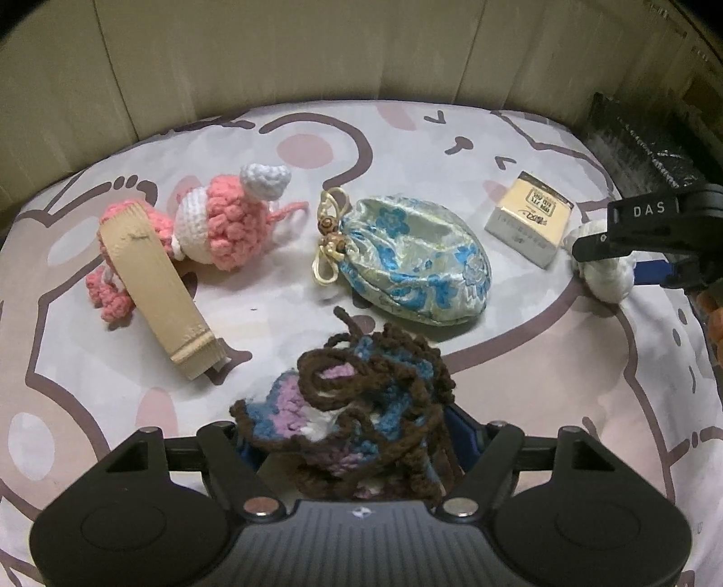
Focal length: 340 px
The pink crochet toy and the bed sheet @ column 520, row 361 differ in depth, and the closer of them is the pink crochet toy.
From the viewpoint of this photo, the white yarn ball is 189 mm away.
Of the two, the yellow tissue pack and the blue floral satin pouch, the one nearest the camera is the blue floral satin pouch.
